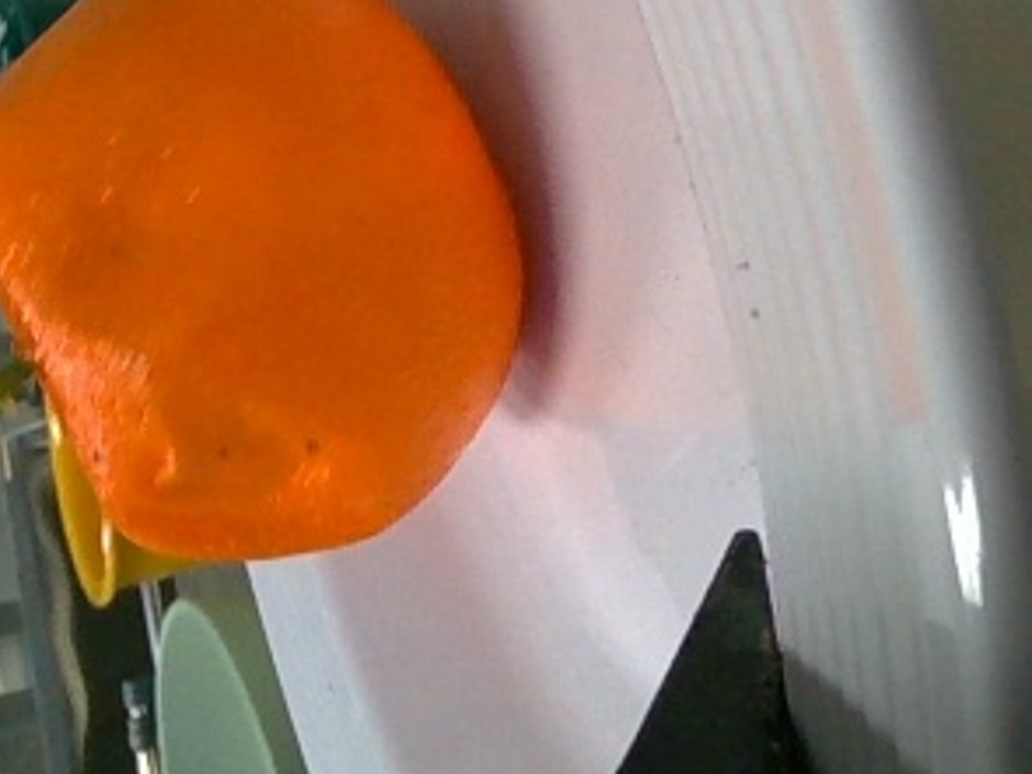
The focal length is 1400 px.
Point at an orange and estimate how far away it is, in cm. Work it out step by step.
Location: (232, 201)
Endpoints: (36, 363), (477, 136)
Size in the image = √((477 - 36)² + (363 - 136)²) = 496 px
Real size ≈ 5.2 cm
Depth = focal length · real size / size in the image = 1400 · 5.2 / 496 = 14.7 cm
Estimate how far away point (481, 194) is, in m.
0.158
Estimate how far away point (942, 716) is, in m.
0.062
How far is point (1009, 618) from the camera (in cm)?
5.9
